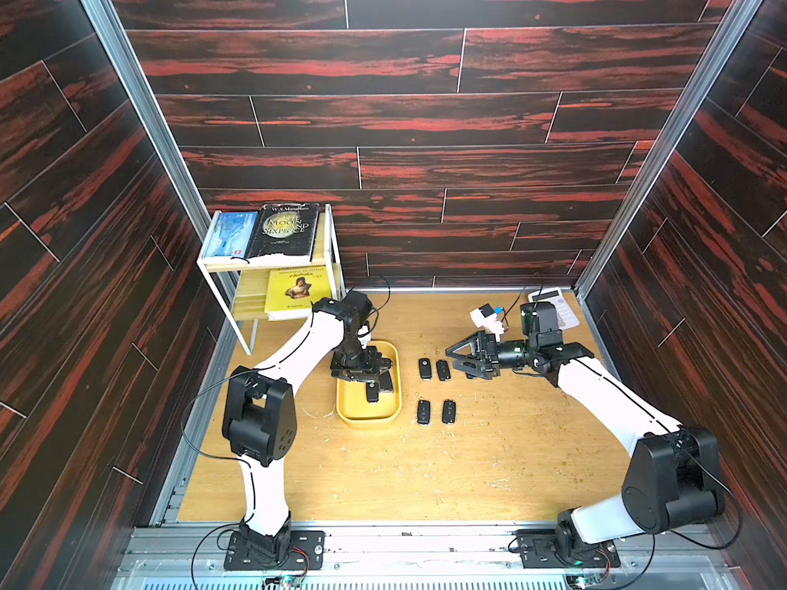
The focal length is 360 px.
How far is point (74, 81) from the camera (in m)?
0.645
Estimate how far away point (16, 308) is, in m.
0.535
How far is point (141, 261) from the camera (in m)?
0.802
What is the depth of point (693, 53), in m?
0.743
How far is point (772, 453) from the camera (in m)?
0.636
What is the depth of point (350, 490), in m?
0.835
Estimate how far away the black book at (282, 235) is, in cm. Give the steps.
Physical size ≈ 15.1 cm
Endpoints: (251, 235), (314, 235)
Size in the image = 314 − 251 = 63 px
Depth = focal length × physical size / size in the image = 360 × 15.1 / 63 = 86.3 cm
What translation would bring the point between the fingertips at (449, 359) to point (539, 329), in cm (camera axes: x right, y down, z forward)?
15.0, -6.5, -10.8
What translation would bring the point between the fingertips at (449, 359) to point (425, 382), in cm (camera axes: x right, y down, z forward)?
-3.1, 8.7, 23.7
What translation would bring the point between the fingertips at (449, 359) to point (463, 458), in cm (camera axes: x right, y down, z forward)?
4.8, 25.1, 9.9
